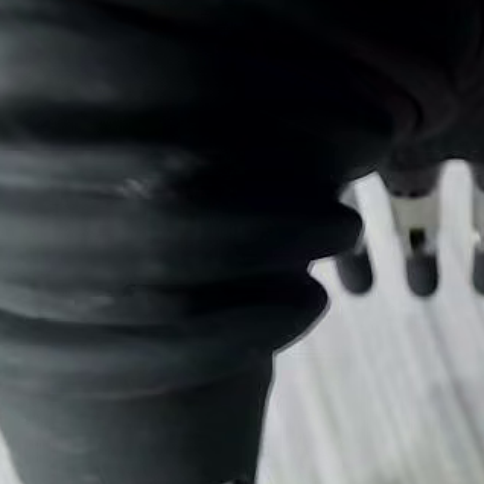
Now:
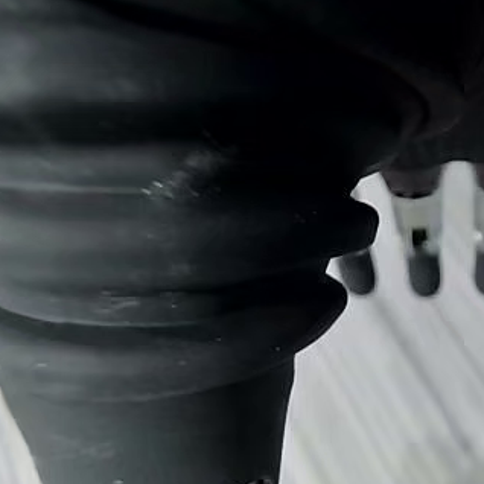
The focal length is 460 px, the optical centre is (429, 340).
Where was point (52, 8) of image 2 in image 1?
on the gripper
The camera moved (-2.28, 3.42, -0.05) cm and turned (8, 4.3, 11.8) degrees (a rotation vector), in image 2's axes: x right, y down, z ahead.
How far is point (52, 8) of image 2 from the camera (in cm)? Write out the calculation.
Same point in image 1: it moves with the camera, so can't triangulate
Estimated depth ≈ 3.4 cm
